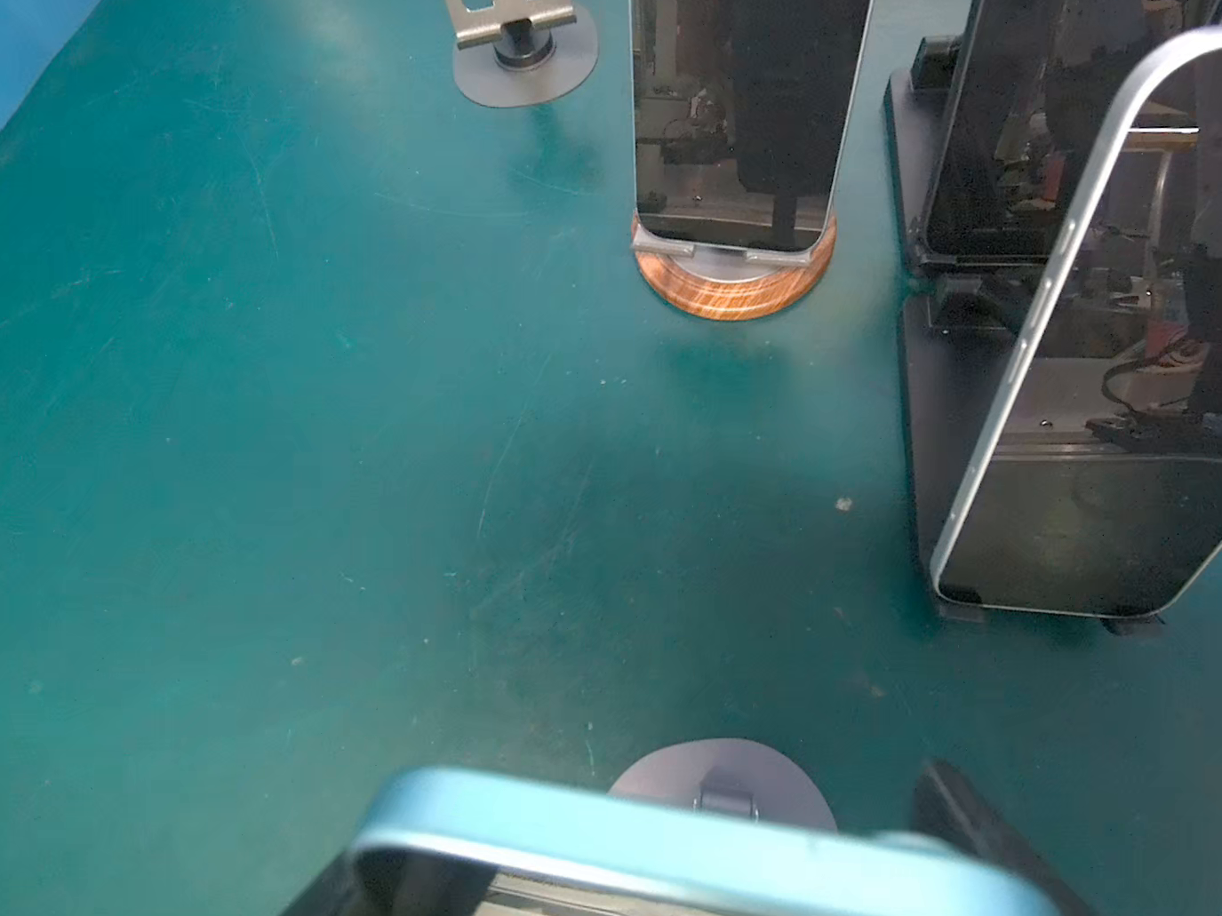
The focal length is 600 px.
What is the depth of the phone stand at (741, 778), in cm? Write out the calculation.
Actual size ≈ 6.0 cm
Edges: (635, 761), (818, 791)
Size in pixels = √((818 - 635)² + (791 - 761)²) = 185 px
Depth = focal length · actual size / size in pixels = 600 · 6.0 / 185 = 19.5 cm
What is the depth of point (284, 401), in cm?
26.4
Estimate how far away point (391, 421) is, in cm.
25.6
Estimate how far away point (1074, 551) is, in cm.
17.3
